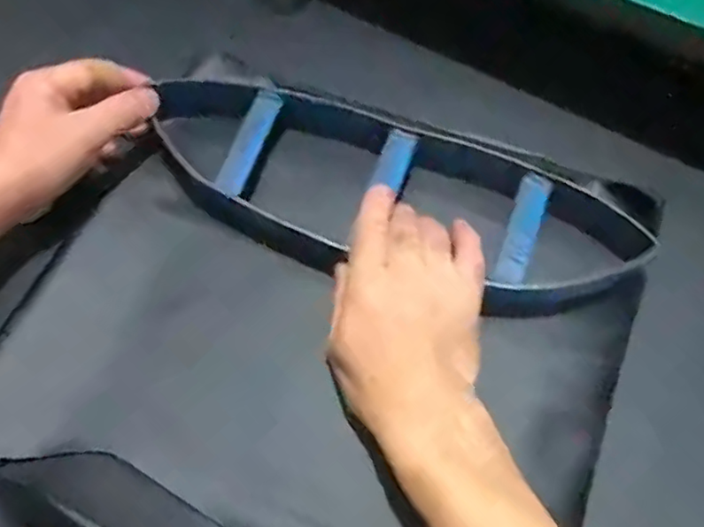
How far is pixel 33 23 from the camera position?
0.561 metres

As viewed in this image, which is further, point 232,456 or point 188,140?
point 188,140

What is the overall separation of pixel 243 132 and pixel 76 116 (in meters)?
0.106

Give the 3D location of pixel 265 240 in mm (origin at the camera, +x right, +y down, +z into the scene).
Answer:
(-57, -15, 410)

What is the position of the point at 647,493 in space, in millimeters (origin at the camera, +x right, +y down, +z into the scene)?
(194, 151, 393)

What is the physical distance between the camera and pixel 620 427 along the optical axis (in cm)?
41.4

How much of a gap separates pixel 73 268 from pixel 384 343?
21.7cm

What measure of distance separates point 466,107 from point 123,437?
1.156 ft

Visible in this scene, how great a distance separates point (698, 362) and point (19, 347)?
0.438 meters

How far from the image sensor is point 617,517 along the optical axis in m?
0.392

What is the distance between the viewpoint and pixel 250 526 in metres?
0.360

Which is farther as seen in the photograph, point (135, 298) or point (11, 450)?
point (135, 298)

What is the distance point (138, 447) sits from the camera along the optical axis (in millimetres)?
368

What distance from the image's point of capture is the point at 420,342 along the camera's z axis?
1.075 feet

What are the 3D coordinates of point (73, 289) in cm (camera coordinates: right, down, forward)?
(-17.5, 1.7, 39.7)

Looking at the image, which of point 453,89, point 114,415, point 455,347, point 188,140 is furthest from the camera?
point 453,89

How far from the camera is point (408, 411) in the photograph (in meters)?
0.315

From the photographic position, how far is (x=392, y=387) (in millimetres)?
322

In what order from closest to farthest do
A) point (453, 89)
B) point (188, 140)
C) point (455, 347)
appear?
1. point (455, 347)
2. point (188, 140)
3. point (453, 89)

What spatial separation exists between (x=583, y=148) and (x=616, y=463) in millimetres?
236

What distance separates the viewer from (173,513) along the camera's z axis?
362 millimetres

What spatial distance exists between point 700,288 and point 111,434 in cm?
39.5

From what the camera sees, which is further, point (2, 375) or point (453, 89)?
point (453, 89)
